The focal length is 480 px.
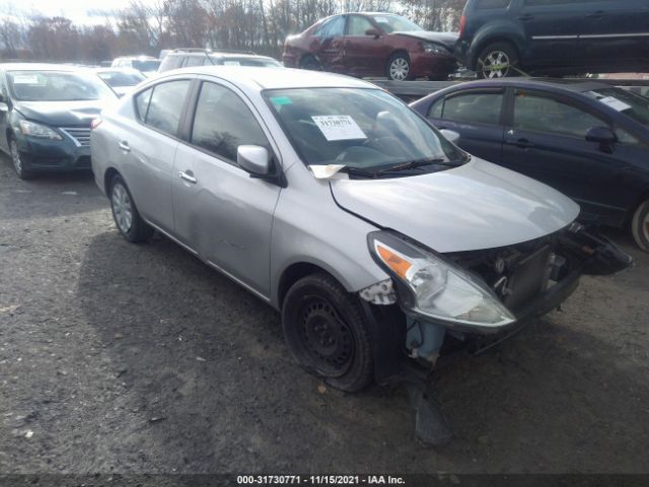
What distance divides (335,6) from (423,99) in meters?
28.8

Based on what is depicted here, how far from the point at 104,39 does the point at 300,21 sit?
3108cm

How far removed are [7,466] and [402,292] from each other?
2.02 metres

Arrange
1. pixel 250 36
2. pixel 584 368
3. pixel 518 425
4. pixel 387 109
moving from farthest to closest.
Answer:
pixel 250 36, pixel 387 109, pixel 584 368, pixel 518 425

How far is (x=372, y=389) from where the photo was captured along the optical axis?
9.16 feet

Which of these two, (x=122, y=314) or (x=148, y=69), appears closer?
(x=122, y=314)

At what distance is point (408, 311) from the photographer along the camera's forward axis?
2199 millimetres

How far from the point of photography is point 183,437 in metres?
2.42

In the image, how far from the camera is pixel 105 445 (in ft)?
7.74

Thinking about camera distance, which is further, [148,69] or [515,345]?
[148,69]

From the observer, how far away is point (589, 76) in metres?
8.41

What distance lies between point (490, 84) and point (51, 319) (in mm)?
5138

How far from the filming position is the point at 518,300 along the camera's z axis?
267 cm

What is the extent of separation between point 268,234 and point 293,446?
3.89 ft

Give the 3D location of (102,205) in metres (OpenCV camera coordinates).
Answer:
(-2.85, -0.49, 6.11)

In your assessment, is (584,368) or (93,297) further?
(93,297)

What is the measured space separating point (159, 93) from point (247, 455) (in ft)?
10.3

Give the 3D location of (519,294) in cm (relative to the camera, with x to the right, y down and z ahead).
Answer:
(110, 29, 267)

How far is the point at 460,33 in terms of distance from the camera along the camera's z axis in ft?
24.7

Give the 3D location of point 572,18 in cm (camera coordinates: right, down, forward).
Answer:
(334, -303, 640)

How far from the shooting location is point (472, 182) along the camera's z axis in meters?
3.00

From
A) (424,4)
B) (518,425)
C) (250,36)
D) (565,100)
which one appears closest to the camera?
(518,425)

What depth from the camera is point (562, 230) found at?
2.75 meters
